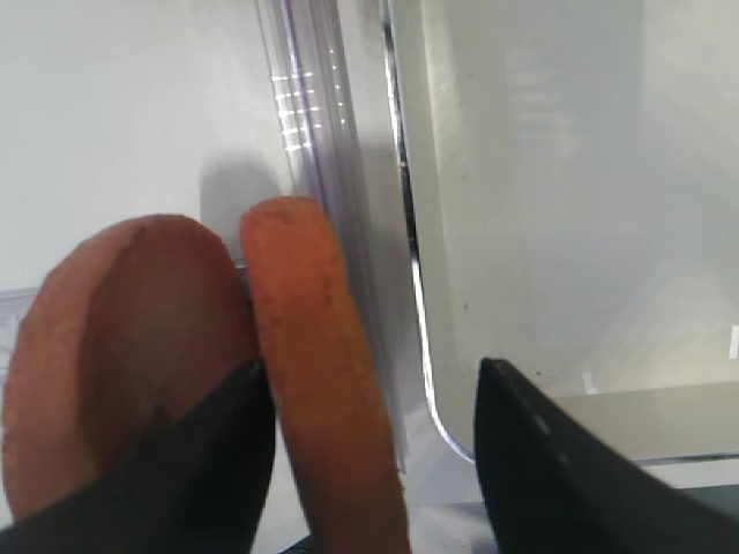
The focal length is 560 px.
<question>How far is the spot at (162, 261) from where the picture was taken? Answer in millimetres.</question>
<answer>Approx. 127 millimetres</answer>
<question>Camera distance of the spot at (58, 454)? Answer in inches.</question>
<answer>Approx. 4 inches</answer>
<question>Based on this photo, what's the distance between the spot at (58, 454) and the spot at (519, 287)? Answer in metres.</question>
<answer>Approx. 0.13 metres</answer>
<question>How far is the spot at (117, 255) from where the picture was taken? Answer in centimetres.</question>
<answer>Approx. 11 centimetres</answer>
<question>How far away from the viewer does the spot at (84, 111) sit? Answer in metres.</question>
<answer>Approx. 0.17 metres</answer>
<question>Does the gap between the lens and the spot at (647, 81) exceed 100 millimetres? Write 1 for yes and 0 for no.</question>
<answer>1</answer>
